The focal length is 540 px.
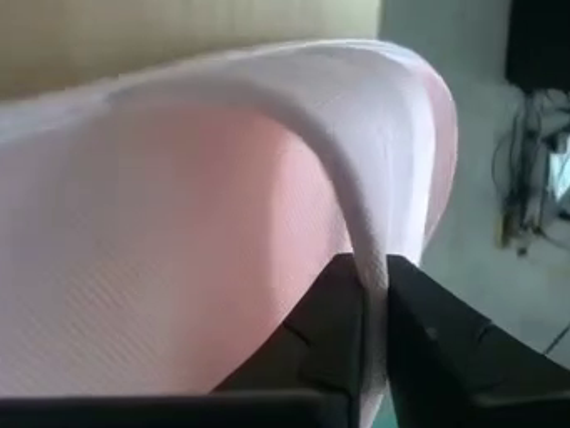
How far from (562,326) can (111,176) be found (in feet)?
14.15

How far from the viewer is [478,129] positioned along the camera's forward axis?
90.59 inches

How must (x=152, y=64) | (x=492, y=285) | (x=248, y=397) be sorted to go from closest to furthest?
(x=248, y=397) < (x=152, y=64) < (x=492, y=285)

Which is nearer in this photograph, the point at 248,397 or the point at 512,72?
the point at 248,397

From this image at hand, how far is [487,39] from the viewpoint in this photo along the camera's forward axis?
2156 mm

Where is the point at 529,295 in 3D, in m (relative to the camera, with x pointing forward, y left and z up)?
(3.191, -1.467, -0.487)

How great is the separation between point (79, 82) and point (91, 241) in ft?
0.12

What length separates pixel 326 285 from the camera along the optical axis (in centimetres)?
8.9

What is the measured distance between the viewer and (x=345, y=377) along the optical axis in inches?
2.46

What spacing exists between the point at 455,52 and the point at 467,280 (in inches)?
44.04

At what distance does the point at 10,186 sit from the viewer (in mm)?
114

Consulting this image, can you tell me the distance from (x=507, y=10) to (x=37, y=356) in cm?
248.2

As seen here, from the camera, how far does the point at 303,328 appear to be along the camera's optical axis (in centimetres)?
7.4

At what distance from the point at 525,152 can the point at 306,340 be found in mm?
2884

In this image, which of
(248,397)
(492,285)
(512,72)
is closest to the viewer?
(248,397)

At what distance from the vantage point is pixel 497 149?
97.14 inches

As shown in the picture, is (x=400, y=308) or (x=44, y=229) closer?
(x=400, y=308)

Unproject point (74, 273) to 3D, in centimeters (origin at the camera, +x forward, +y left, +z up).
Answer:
(12.4, 4.6, -1.3)

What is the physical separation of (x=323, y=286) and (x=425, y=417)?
0.03m

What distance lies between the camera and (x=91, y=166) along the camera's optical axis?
0.394 ft

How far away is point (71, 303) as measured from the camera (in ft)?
0.41

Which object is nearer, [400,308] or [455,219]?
[400,308]

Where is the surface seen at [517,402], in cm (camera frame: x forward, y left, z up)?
(5.4, -2.3, -1.9)
